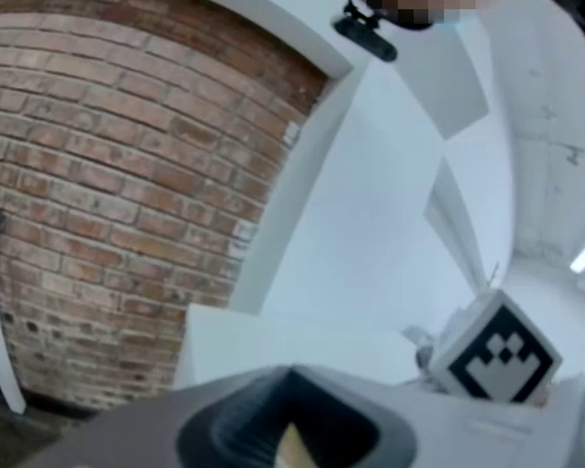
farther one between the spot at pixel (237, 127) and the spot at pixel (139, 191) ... The spot at pixel (237, 127)
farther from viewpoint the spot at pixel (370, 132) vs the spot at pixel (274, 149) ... The spot at pixel (274, 149)
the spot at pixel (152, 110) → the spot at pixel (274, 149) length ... 0.321 m
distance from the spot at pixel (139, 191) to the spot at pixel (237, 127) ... 0.287 m
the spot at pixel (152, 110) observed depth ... 0.379 m
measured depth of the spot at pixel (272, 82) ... 0.493 m
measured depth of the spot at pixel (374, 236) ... 0.506 m
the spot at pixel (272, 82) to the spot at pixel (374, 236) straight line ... 0.500 m
